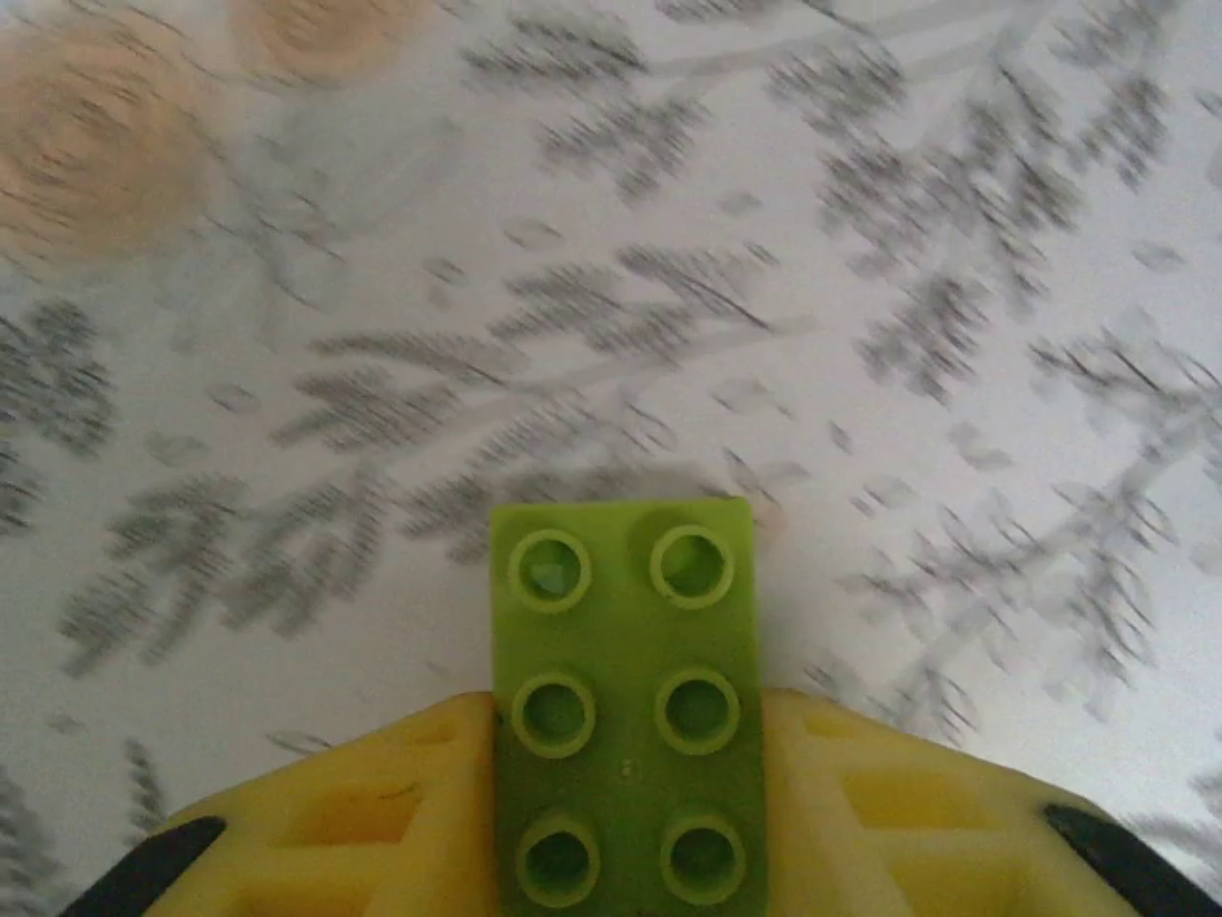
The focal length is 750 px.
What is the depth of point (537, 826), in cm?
8.3
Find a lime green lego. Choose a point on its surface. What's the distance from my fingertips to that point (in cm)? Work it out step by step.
Where the fingertips would meet: at (631, 732), depth ≈ 9.4 cm
Lime green lego: at (625, 669), depth ≈ 8.7 cm
Ahead = object depth − fingertip depth = 8.7 − 9.4 = -0.7 cm
Right of the fingertips ≈ -0.1 cm
Down from the fingertips ≈ -1.0 cm
Total distance = √(ahead² + right² + down²) = √((-0.7)² + (-0.1)² + (-1.0)²) = 1.2 cm
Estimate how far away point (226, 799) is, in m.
0.067
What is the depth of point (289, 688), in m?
0.099
